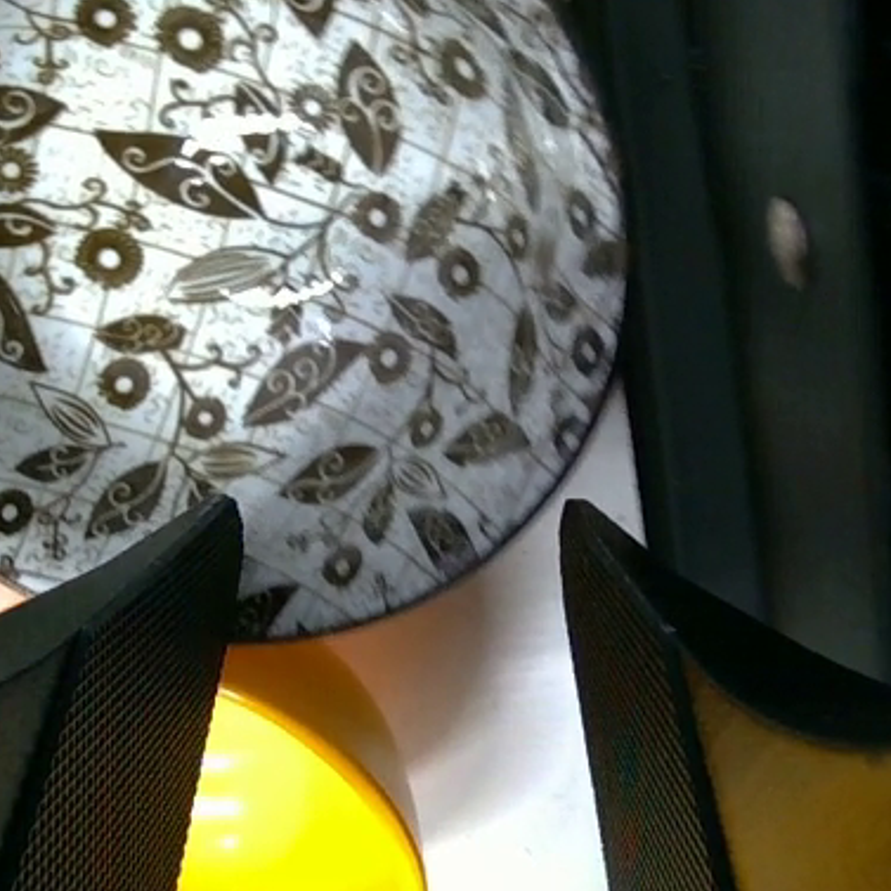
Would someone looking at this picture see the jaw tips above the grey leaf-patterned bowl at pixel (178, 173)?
No.

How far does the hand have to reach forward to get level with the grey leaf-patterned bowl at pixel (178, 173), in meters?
0.052 m in the pointing direction.

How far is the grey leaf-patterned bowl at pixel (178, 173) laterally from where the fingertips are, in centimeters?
Close to 4.0 cm to the left.

